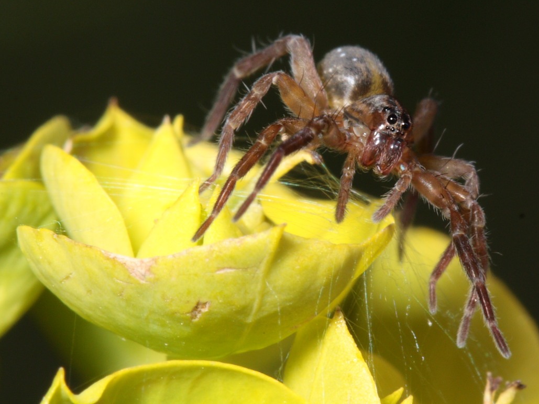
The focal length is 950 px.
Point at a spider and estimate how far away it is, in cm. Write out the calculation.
Pixel: (367, 145)
Edges: (239, 62), (509, 351)
Span in the image = √((509 - 239)² + (351 - 62)²) = 396 px
Real span ≈ 1.3 cm
Depth = focal length · real span / span in the image = 950 · 1.3 / 396 = 3.1 cm
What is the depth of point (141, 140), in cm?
2.5
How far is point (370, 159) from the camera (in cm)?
3.0
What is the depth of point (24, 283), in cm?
2.2
